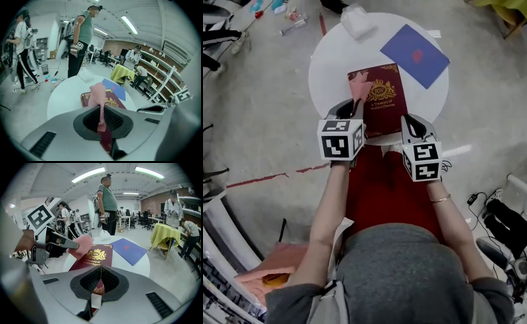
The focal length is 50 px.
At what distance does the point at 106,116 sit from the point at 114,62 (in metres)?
4.281

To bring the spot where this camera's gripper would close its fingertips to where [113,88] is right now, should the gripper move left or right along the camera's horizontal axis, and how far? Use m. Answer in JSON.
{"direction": "right", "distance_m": 0.083}

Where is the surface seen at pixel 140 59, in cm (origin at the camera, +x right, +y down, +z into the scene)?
(207.1, -118.3, 198.2)

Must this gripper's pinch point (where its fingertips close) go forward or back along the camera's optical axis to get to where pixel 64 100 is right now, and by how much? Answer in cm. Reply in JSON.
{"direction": "forward", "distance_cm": 5.7}

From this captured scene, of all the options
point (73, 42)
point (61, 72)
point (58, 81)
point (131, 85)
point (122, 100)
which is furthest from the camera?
point (131, 85)

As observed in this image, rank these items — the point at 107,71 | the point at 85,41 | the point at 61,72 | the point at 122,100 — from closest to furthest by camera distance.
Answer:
1. the point at 122,100
2. the point at 85,41
3. the point at 61,72
4. the point at 107,71

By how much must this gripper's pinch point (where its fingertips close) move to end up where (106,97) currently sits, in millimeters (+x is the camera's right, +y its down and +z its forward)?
(17, 18, 97)

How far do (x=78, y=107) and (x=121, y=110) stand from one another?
0.171 meters

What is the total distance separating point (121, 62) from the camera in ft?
10.570

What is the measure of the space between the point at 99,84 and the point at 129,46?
4.250 m

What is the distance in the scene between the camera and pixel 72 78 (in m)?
0.302

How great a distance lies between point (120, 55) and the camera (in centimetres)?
318.0

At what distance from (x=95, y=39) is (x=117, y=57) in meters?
3.118

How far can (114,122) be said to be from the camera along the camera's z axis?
0.064 metres

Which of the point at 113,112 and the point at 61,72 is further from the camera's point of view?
the point at 61,72

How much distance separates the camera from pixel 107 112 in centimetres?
8.8

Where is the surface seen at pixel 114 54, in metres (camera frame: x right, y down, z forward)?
(1.190, -2.415, 3.802)

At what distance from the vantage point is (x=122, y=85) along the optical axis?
1.808 meters

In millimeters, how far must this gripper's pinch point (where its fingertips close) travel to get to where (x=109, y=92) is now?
133

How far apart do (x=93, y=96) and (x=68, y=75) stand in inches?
36.28

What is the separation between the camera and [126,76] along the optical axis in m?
1.418

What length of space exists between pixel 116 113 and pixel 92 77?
32.0 centimetres

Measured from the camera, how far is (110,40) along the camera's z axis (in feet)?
13.231

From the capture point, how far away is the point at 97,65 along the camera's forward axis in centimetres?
313.4

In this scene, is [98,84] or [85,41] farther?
[85,41]

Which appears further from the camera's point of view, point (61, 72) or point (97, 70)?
point (97, 70)

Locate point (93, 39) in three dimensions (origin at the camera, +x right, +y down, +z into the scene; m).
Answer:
(-0.820, -4.182, 3.792)
